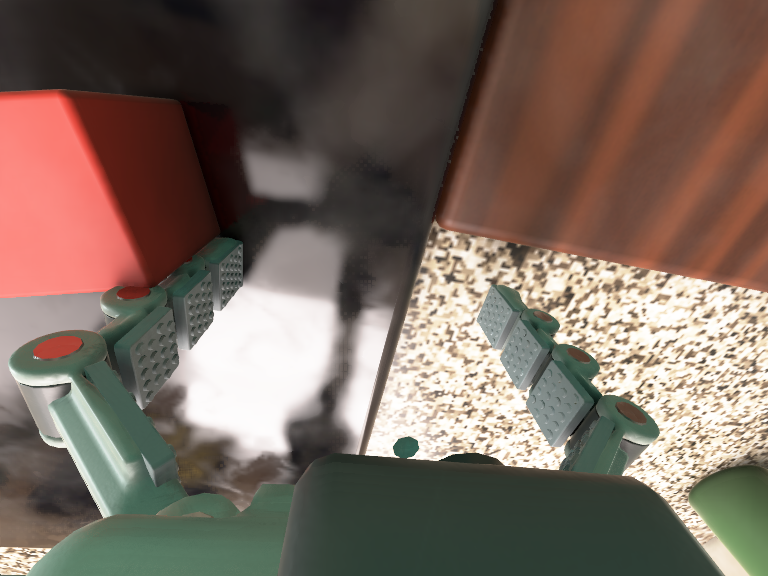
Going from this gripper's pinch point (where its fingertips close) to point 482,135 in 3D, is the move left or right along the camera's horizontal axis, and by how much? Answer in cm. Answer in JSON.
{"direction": "right", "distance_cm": 4.6}

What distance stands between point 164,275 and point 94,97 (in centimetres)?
4.7

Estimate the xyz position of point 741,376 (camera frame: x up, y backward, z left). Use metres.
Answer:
(-0.064, -0.224, -0.258)

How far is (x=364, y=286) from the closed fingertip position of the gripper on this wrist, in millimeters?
3

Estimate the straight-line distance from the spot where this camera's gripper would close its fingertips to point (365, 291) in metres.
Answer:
0.005

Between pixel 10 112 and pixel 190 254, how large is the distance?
0.168 feet

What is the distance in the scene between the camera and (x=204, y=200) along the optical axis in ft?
0.40

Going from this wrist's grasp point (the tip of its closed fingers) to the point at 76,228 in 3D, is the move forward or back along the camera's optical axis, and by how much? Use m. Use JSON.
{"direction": "back", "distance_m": 0.068}

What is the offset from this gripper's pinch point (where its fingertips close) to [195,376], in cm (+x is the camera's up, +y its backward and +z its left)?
(-5.1, -2.3, 9.8)

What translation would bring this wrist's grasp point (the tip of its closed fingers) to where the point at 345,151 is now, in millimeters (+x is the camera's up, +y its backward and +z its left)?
(51, 28, 8)

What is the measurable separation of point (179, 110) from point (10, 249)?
2.53 inches

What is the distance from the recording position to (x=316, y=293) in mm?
152

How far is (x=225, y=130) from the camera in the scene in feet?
0.38

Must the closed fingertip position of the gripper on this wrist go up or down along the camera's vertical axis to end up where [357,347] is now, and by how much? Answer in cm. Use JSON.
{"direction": "down", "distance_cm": 3.4}

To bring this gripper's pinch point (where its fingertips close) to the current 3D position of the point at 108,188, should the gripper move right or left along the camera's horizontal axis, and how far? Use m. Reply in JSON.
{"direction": "left", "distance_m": 0.062}

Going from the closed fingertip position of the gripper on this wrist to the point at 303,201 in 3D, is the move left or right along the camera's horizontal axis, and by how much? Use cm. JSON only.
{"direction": "left", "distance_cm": 2.7}

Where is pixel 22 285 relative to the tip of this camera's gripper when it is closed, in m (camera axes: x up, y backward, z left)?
(-0.001, 0.061, 0.096)

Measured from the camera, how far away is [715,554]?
348 mm

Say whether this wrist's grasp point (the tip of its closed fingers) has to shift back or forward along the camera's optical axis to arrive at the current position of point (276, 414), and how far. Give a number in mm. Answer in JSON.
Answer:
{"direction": "forward", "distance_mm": 41}

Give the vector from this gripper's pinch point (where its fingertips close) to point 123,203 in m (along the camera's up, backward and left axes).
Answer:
(0.020, 0.068, 0.061)
